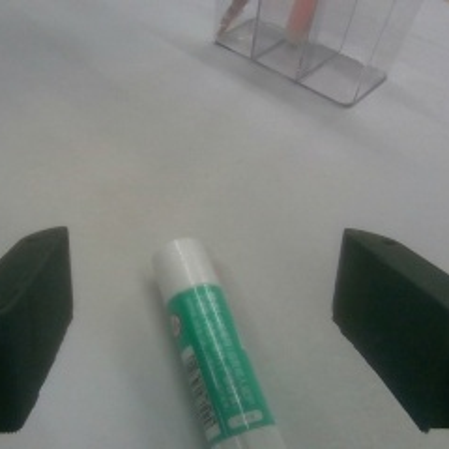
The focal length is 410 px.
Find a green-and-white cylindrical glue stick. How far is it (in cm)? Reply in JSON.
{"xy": [210, 352], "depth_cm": 15.0}
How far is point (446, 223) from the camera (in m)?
0.22
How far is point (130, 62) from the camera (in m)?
0.32
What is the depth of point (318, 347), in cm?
17.7
